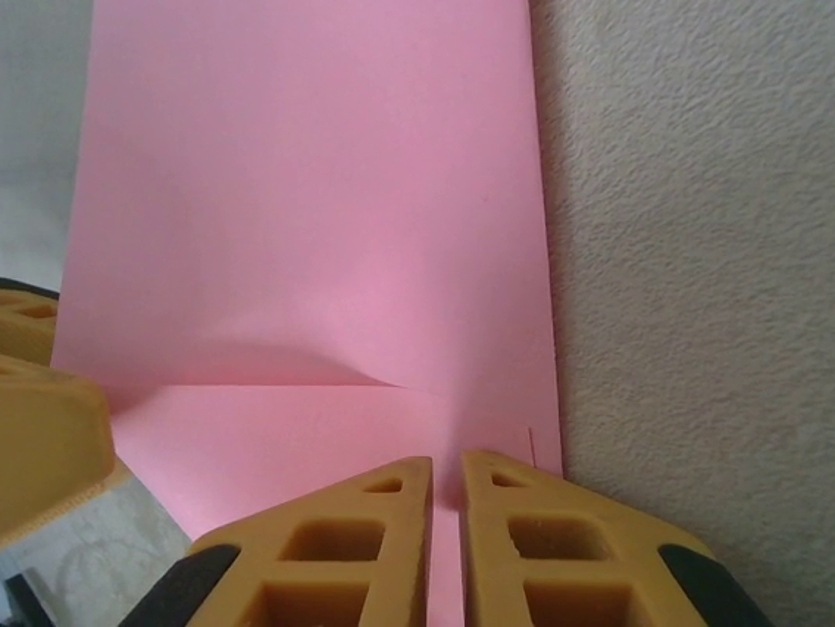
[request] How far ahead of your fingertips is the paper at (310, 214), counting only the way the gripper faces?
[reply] The paper at (310, 214) is 0.9 inches ahead.
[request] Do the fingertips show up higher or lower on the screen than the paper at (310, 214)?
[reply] In the photo, the fingertips appear lower than the paper at (310, 214).
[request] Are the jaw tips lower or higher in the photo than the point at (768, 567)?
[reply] The jaw tips are higher in the photo.
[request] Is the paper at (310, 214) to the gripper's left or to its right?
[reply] The answer is left.
